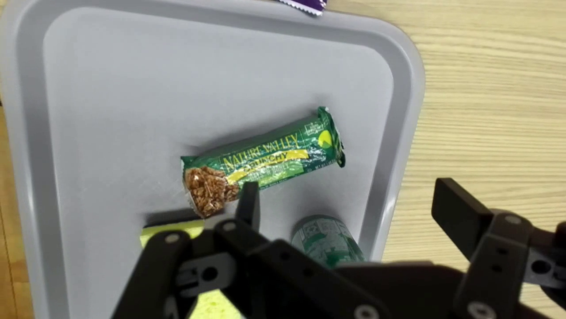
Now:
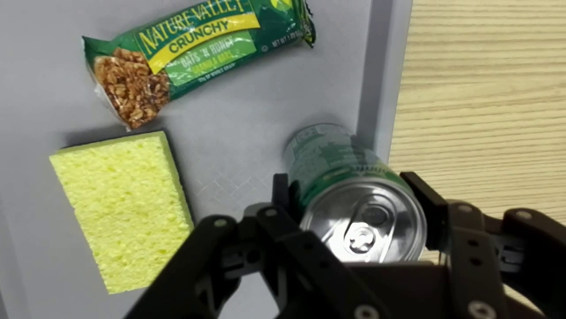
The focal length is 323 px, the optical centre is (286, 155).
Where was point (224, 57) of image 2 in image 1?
[280, 175]
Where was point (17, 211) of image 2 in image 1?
[96, 268]
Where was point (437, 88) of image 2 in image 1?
[423, 189]
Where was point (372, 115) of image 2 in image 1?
[377, 210]
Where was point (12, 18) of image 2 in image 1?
[121, 134]
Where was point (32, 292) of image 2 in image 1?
out of view
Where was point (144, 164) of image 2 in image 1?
hidden
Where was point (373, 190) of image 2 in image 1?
hidden
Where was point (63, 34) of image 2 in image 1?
[157, 146]
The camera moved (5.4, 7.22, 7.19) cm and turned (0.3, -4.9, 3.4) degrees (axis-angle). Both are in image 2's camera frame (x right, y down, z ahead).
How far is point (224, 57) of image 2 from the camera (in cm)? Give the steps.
Match in image 1: (280, 175)
Lens distortion: small
With the camera's turn undone = (280, 175) rotated by (-0.3, 4.9, -3.4) degrees = (309, 176)
Shift in y = 176 - 57 = 119 px
Pixels from centre = 176 - 155 = 21 px
Depth = (focal length * move down - pixels from centre * move ahead) / shift = (323 * 7.22 - 21 * 7.19) / 119 = (2332.06 - 150.99) / 119 = 2181.07 / 119 = 18.3 cm
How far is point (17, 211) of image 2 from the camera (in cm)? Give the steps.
Match in image 1: (96, 268)
Lens distortion: small
With the camera's turn undone = (96, 268) rotated by (-0.3, 4.9, -3.4) degrees = (138, 275)
Shift in x = 138 - 17 = 121 px
Pixels from centre = 138 - 286 = -148 px
Depth = (focal length * move right - pixels from centre * move ahead) / shift = (323 * 5.4 - (-148) * 7.19) / 121 = (1744.2 - (-1064.12)) / 121 = 2808.32 / 121 = 23.2 cm
